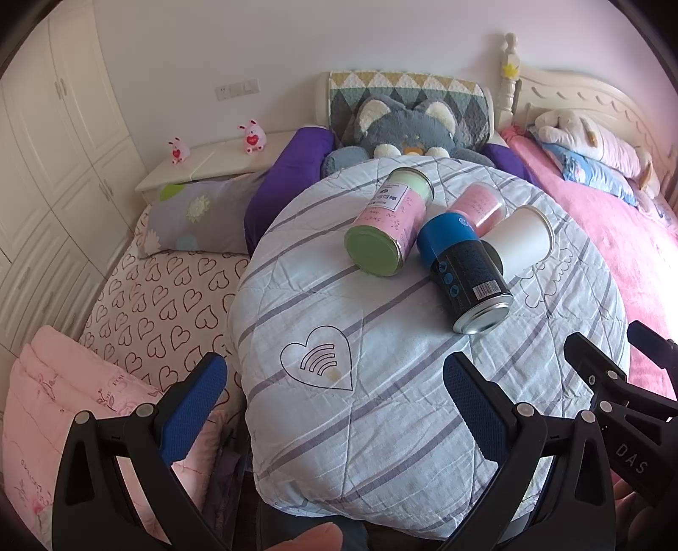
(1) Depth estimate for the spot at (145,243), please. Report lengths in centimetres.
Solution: approx. 98.2 cm
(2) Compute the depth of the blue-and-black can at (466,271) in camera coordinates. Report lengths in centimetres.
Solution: approx. 20.7 cm
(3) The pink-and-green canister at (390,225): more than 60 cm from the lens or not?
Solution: no
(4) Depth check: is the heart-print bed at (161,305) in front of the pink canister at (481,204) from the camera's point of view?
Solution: no
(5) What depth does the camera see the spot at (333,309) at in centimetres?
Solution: approx. 25.8 cm
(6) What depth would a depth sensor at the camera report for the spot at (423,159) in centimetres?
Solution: approx. 43.8 cm
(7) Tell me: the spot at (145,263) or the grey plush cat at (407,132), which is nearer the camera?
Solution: the grey plush cat at (407,132)
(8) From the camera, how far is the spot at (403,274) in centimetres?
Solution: approx. 27.9 cm
